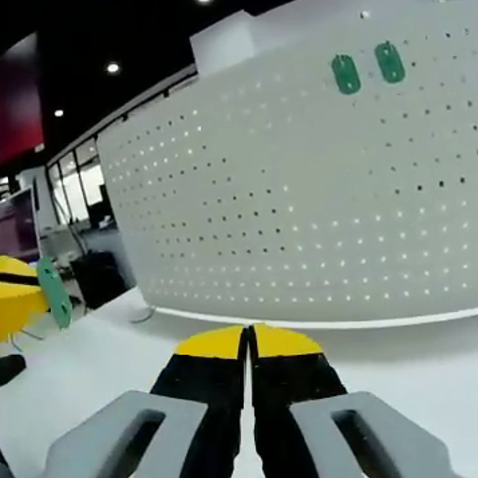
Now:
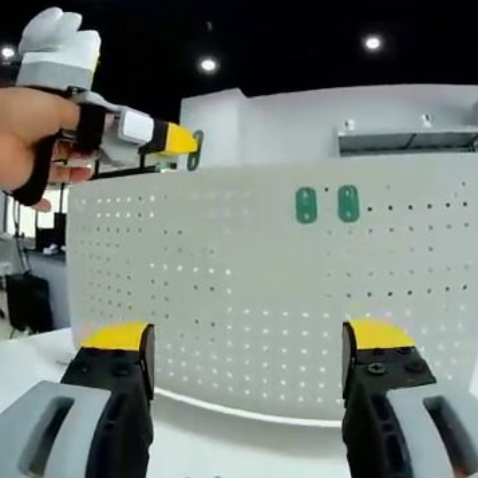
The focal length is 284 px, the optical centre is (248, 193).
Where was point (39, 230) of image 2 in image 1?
[90, 209]
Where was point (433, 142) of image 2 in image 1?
hidden
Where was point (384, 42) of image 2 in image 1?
out of view
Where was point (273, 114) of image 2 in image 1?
[286, 25]
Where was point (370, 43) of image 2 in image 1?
out of view
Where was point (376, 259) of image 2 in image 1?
[435, 118]
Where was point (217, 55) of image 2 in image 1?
out of view
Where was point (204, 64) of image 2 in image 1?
out of view
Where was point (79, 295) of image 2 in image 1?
[136, 245]
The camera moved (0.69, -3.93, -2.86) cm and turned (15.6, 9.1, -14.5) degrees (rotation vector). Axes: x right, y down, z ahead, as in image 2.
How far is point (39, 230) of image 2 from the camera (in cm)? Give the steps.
Match in image 1: (90, 209)
Lens distortion: too large to triangulate
Depth by eye ≈ 233.2 cm
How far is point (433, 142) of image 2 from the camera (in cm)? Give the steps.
Match in image 1: hidden, so can't triangulate
Depth by eye ≈ 217.8 cm
